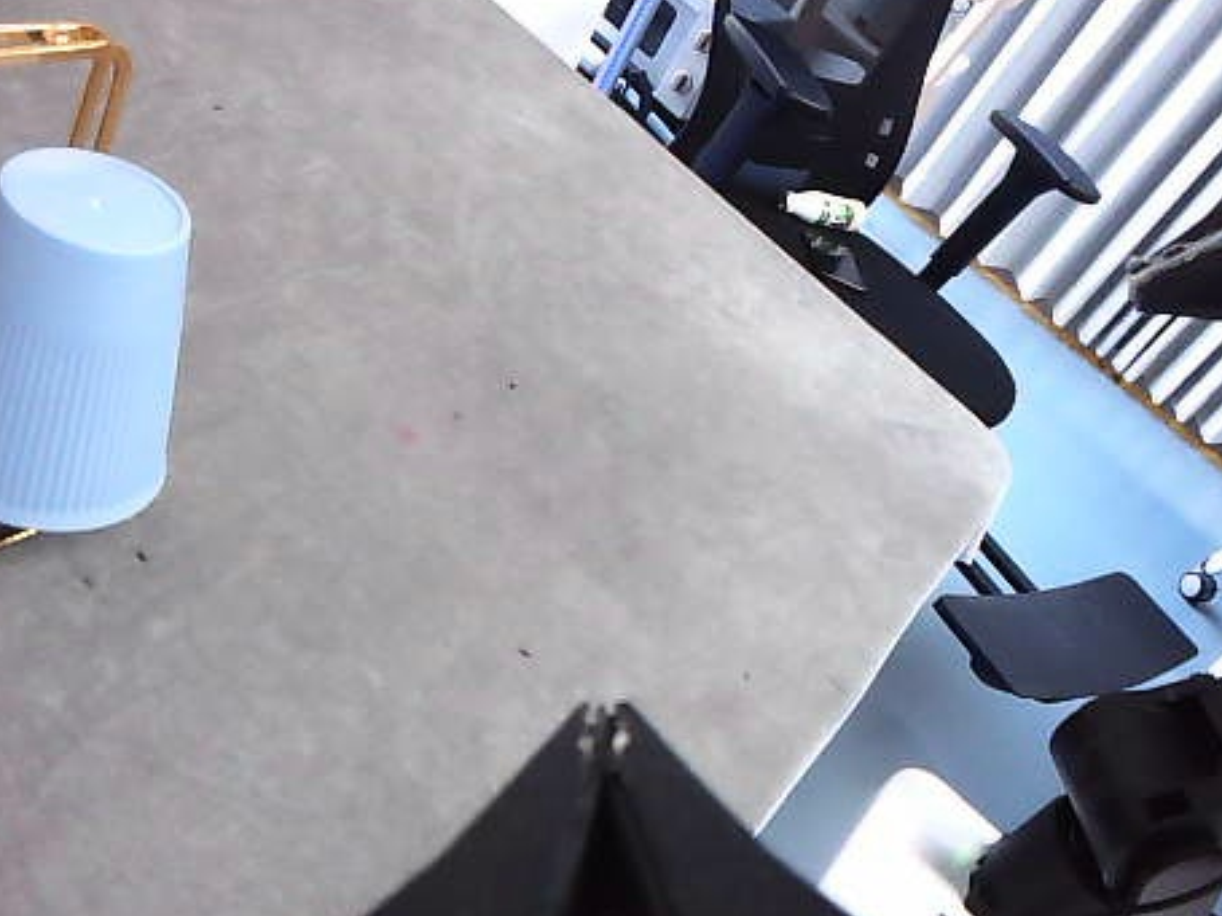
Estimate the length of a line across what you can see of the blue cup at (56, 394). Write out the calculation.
True size ≈ 12.5 cm
Edge pixels: (14, 524), (133, 165)
Size in pixels = √((133 - 14)² + (524 - 165)²) = 378 px
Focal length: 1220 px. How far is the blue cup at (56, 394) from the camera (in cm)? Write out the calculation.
Depth = focal length × true size / size in pixels = 1220 × 12.5 / 378 = 40.3 cm
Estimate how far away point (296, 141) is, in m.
0.727
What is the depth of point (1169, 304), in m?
0.348
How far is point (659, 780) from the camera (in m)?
0.109
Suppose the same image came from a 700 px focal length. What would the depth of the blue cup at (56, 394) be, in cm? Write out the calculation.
Depth = focal length × true size / size in pixels = 700 × 12.5 / 378 = 23.1 cm
